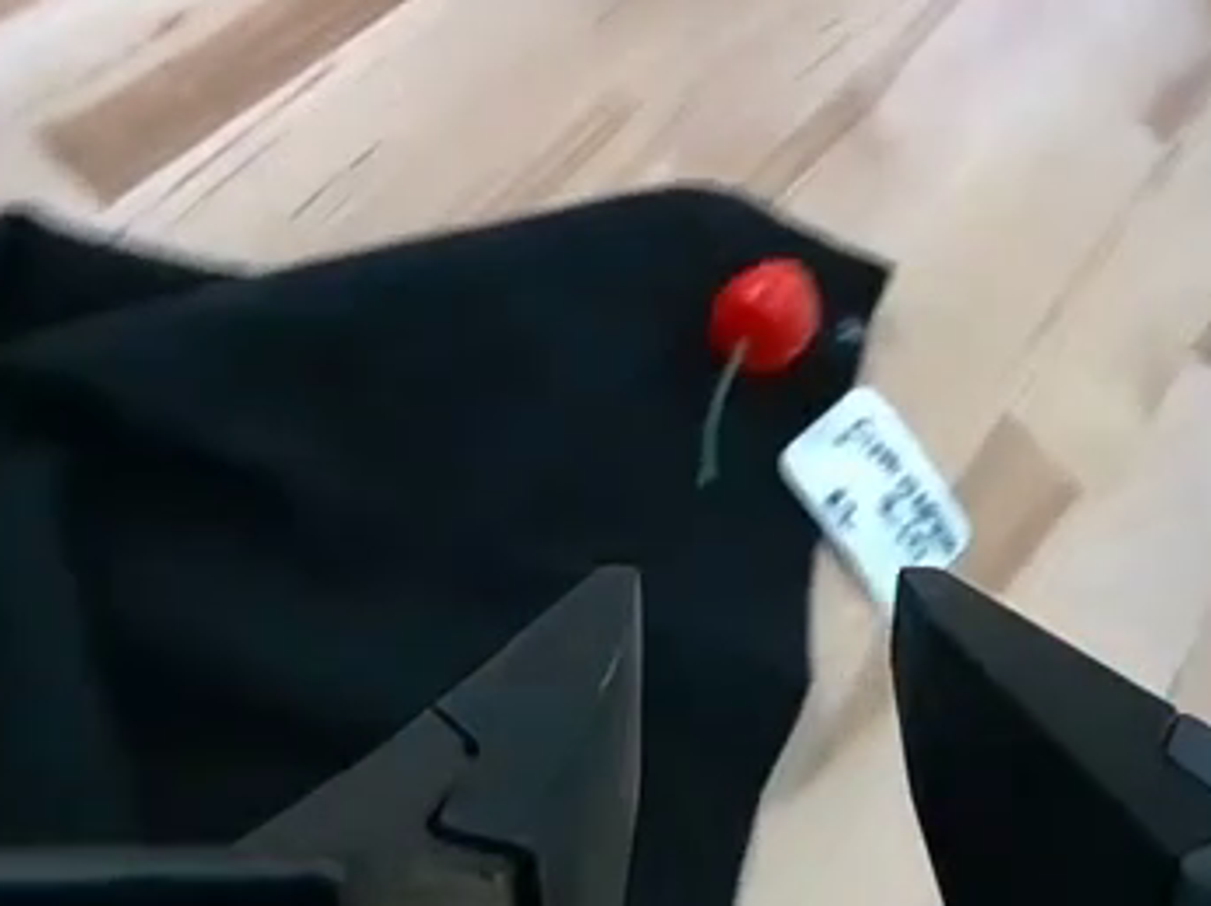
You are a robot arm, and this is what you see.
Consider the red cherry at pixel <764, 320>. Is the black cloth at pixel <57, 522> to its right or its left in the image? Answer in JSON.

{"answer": "left"}

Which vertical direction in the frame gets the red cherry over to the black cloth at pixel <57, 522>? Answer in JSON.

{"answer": "down"}

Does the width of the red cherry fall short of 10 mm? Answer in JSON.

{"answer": false}

